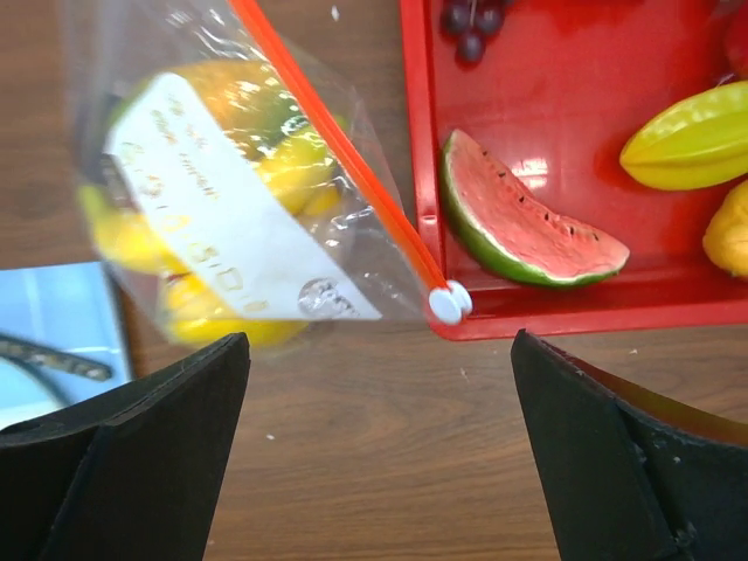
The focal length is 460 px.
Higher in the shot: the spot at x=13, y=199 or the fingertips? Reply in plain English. The spot at x=13, y=199 is higher in the shot.
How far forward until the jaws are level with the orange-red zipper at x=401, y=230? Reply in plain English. In the pointing direction, the distance still to close between the jaws and the orange-red zipper at x=401, y=230 is 52 mm.
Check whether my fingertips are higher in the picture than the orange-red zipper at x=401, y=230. No.
